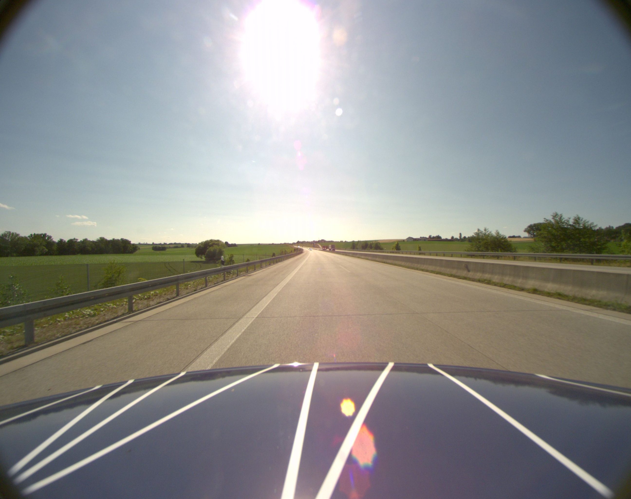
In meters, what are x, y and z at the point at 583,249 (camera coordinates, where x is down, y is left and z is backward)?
(-0.22, -25.02, -20.79)

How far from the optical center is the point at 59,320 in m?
4.16

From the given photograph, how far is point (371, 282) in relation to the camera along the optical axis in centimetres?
1060

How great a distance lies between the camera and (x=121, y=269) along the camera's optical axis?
86.5 feet

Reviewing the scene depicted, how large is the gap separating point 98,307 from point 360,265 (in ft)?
57.0

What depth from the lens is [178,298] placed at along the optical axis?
796 cm

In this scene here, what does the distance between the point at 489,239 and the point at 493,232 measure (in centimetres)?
132

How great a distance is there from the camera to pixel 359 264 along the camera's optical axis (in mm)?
21752

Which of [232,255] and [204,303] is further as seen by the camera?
[232,255]

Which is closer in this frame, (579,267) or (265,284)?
(265,284)

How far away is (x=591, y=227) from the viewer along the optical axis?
70.6ft

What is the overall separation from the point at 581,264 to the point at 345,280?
64.6 ft

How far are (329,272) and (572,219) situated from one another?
26.1m

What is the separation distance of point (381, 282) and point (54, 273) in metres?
93.5

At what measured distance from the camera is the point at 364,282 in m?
10.5

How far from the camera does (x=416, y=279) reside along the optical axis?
35.8 ft

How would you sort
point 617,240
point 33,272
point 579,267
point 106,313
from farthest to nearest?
point 33,272 → point 617,240 → point 579,267 → point 106,313

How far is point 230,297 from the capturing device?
8.00m

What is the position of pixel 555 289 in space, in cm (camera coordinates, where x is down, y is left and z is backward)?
(107, -686, -636)

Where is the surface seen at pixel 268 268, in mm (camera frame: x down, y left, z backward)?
(1525, 4599, -20982)

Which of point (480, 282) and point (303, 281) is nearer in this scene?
point (480, 282)

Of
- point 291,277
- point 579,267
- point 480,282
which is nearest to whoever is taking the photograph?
point 480,282

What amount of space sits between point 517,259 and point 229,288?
2887 cm
